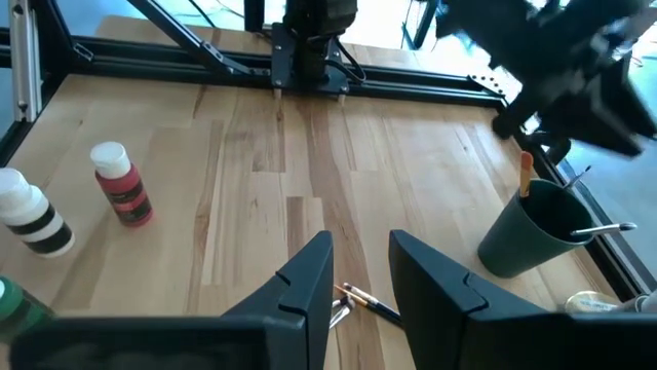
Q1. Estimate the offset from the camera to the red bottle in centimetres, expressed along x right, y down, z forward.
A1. (-19.7, -1.0, 29.7)

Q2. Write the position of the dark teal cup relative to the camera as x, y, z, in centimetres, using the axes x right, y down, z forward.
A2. (19.4, 5.3, 33.2)

